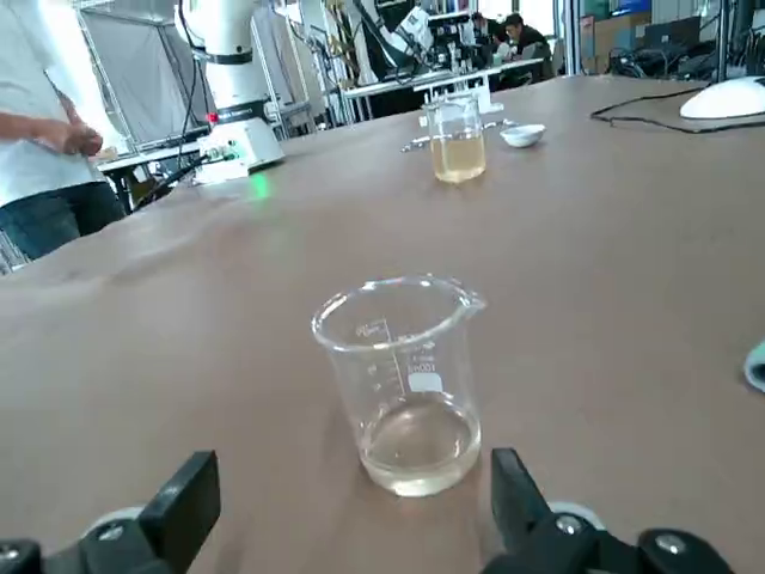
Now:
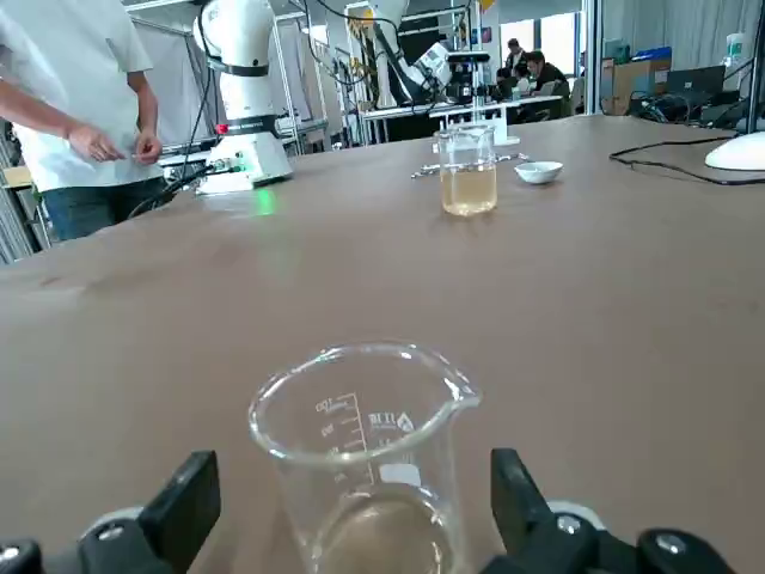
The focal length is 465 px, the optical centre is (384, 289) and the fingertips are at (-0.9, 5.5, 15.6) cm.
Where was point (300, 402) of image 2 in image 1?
[342, 327]
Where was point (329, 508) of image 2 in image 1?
[373, 408]
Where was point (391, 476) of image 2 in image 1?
[418, 385]
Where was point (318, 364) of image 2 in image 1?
[359, 293]
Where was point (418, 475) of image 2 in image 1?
[440, 382]
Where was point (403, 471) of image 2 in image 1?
[428, 379]
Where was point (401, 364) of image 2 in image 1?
[421, 291]
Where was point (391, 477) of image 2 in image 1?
[418, 386]
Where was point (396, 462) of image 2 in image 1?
[422, 370]
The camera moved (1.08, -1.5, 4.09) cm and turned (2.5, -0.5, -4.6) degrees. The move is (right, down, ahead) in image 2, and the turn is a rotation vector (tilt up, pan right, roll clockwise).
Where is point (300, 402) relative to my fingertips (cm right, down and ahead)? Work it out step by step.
Same point in image 1: (342, 327)
Lens distortion: small
Without the rotation = (342, 327) rotated by (-2.5, 0.5, 4.6) degrees = (342, 344)
Shift in y = 344 - 402 = -58 px
Pixels from centre = 344 - 289 = 55 px
Depth = (focal length × move down - pixels from centre × move ahead) / shift = (465 × (-1.5) - 55 × 4.09) / (-58) = (-697.5 - 224.95) / (-58) = -922.45 / (-58) = 15.9 cm
Right of the camera = (x - centre x) × depth / focal length = (300 - 384) × 15.9 / 465 = -2.9 cm
Down from the camera = (y - centre y) × depth / focal length = (402 - 289) × 15.9 / 465 = 3.9 cm
From the fingertips = (right, down, depth) - fingertips = (-2.9, 3.9, 15.9) - (-0.9, 5.5, 15.6) = (-2.0, -1.6, 0.3) cm
Between the fingers? maybe
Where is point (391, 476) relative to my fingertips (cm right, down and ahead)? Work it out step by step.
Same point in image 1: (418, 385)
Lens distortion: small
Without the rotation = (418, 385) rotated by (-2.5, 0.5, 4.6) degrees = (414, 409)
Shift in y = 409 - 476 = -67 px
Pixels from centre = 409 - 289 = 120 px
Depth = (focal length × move down - pixels from centre × move ahead) / shift = (465 × (-1.5) - 120 × 4.09) / (-67) = (-697.5 - 490.8) / (-67) = -1188.3 / (-67) = 17.7 cm
Right of the camera = (x - centre x) × depth / focal length = (391 - 384) × 17.7 / 465 = 0.3 cm
Down from the camera = (y - centre y) × depth / focal length = (476 - 289) × 17.7 / 465 = 7.1 cm
From the fingertips = (right, down, depth) - fingertips = (0.3, 7.1, 17.7) - (-0.9, 5.5, 15.6) = (1.2, 1.6, 2.1) cm
Between the fingers? no
